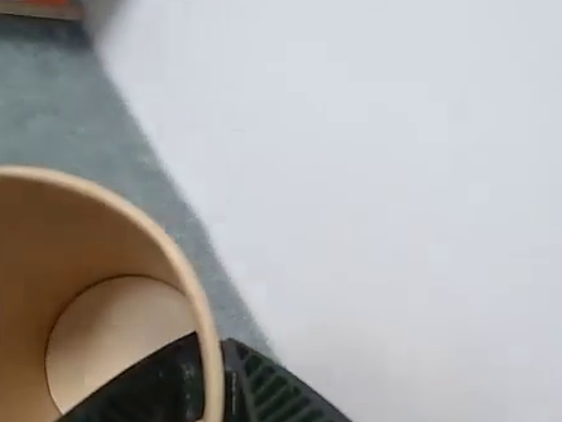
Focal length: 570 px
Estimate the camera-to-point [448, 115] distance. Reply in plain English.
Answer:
0.349 metres, roughly.
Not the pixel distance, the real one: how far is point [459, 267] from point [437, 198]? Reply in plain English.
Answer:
Looks like 0.045 metres.
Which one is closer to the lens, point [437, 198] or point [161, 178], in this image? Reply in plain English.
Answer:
That would be point [437, 198].
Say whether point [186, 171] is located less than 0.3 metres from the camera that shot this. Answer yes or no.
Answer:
No
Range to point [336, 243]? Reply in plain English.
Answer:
Point [336, 243] sits about 0.416 metres away.
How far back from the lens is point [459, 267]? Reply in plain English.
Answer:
Somewhere near 0.365 metres.
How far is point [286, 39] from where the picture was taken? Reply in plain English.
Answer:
That's 0.409 metres.
